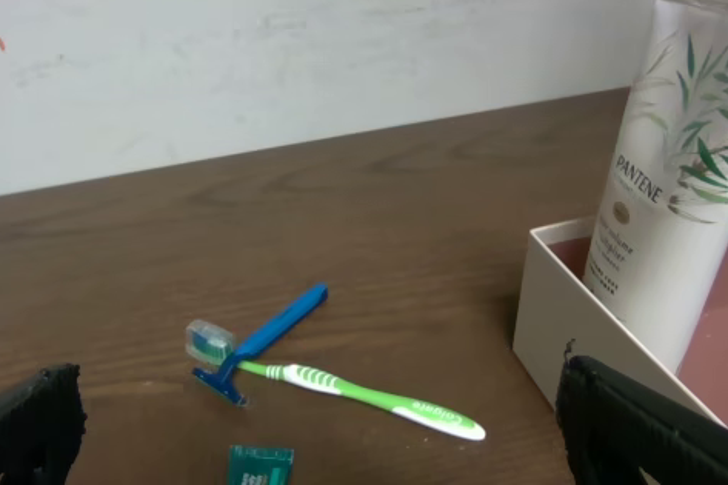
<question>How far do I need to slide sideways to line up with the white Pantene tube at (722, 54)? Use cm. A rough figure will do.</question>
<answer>Right by 14 centimetres</answer>
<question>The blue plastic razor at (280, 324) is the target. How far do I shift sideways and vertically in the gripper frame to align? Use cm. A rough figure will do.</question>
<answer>Left by 2 centimetres, down by 15 centimetres</answer>
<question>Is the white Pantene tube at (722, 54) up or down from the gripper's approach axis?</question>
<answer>Up</answer>
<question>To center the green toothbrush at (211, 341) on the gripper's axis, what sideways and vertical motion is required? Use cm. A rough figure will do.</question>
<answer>Left by 6 centimetres, down by 14 centimetres</answer>
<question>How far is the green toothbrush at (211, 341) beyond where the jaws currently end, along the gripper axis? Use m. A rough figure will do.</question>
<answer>0.18 metres</answer>
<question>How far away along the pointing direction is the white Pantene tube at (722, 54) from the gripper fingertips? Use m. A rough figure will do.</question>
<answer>0.11 metres</answer>
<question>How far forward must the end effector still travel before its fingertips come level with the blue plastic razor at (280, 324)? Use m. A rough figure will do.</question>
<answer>0.20 metres</answer>
